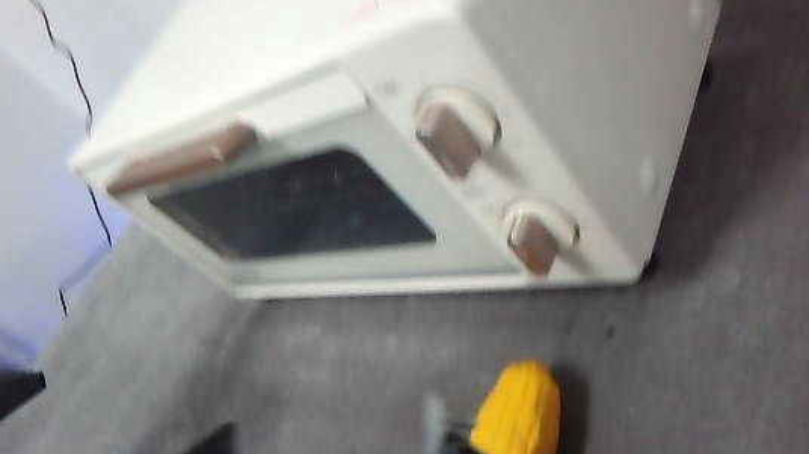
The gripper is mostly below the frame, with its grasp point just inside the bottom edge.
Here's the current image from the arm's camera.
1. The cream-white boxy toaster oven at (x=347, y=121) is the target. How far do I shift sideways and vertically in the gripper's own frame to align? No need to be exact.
right by 0.01 m, then up by 0.04 m
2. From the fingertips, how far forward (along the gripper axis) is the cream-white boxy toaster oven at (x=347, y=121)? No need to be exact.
0.21 m
